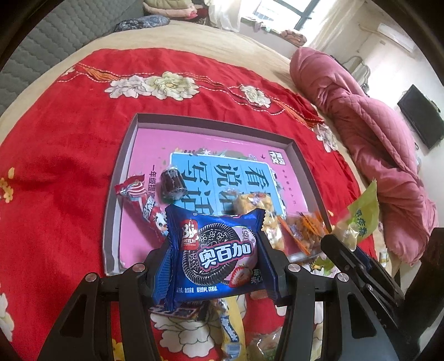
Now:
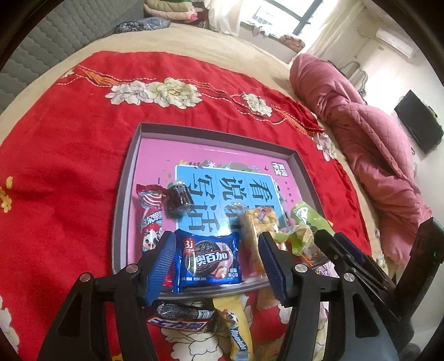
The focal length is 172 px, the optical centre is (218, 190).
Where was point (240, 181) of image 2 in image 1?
[235, 168]
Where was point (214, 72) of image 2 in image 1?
[212, 66]
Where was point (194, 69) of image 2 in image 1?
[192, 63]
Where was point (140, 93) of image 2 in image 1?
[138, 86]
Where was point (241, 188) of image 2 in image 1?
[236, 175]
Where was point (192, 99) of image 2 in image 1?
[189, 91]
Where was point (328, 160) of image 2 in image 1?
[329, 151]
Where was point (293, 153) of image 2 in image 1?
[290, 142]
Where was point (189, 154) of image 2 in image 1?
[184, 143]
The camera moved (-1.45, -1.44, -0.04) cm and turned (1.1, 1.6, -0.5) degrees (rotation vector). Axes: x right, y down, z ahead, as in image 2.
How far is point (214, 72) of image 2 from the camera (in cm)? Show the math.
Match in image 1: (212, 66)
Lens distortion: too large to triangulate
Estimated depth ≈ 43.5 cm
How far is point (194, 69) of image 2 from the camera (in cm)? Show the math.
Match in image 1: (192, 63)
Lens distortion: too large to triangulate
Estimated depth ≈ 40.4 cm
